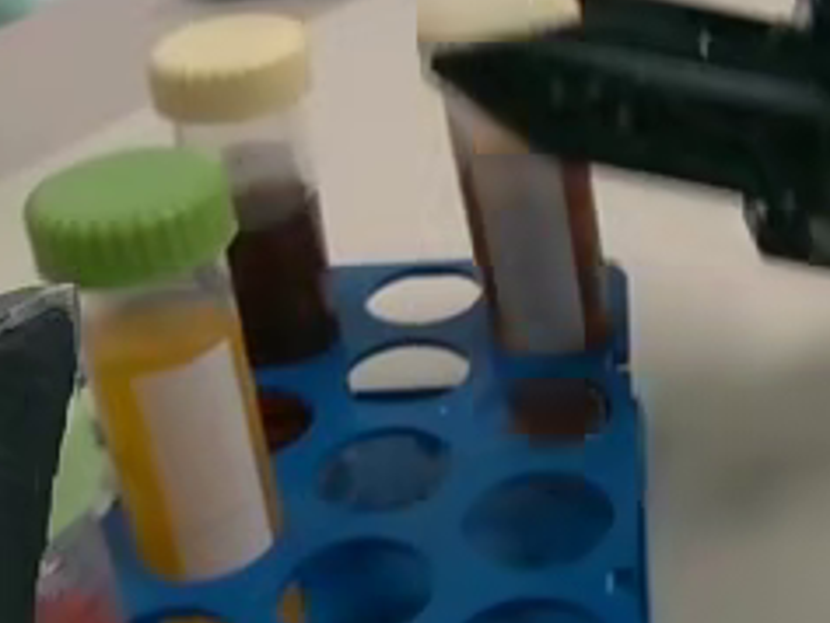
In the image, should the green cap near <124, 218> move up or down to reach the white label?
Down

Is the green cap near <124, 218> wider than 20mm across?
Yes

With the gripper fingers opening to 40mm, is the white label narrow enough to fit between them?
Yes

